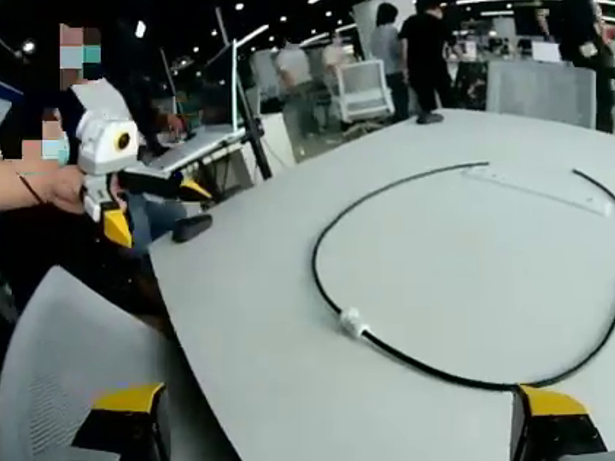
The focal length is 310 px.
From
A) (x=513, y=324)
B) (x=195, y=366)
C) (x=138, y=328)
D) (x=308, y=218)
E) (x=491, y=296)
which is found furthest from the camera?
(x=308, y=218)

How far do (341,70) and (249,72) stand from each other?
217.8 cm

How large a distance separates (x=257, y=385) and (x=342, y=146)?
30.68 inches

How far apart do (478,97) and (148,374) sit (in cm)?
286.9

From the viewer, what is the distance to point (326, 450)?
201 millimetres

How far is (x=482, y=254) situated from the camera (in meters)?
0.35

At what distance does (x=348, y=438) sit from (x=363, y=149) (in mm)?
764

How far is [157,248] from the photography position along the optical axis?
637 millimetres

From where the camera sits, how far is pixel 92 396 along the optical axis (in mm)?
231

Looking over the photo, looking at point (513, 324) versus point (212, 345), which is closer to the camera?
point (513, 324)

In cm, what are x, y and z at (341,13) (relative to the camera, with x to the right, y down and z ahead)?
(50.1, -373.4, 434.0)

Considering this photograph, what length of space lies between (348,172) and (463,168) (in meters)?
0.27

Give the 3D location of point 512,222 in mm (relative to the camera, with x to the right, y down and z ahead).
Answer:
(298, -15, 382)

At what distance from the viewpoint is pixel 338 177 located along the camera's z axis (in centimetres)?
70.0

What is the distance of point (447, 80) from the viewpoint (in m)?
2.37

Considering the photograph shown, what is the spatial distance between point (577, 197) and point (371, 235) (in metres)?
0.38

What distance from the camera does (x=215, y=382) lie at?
0.29 m

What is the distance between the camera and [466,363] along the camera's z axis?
9.10 inches

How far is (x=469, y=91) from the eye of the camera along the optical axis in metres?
2.27

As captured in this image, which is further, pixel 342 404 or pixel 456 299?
pixel 456 299

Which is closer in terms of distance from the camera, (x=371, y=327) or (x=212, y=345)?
(x=371, y=327)

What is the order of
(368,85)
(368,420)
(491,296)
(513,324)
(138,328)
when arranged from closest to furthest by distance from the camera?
(368,420) < (513,324) < (491,296) < (138,328) < (368,85)

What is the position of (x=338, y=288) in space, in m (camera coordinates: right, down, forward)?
(0.037, 0.071, 0.374)
